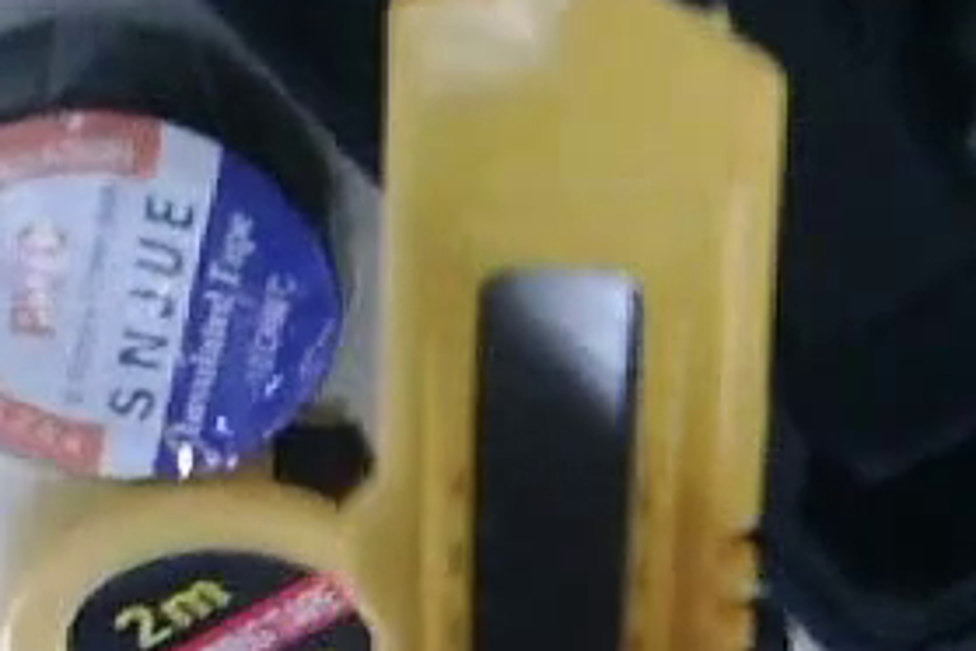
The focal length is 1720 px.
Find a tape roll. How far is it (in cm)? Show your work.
Location: (96, 257)
Opposite edges: (101, 19), (101, 474)
Apparent size = 474 - 19 = 455 px
Physical size: about 5.4 cm
Distance from the camera = focal length * physical size / apparent size = 1720 * 5.4 / 455 = 20.4 cm
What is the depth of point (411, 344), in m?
0.11
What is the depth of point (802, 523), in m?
0.23
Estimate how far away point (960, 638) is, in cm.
24.0
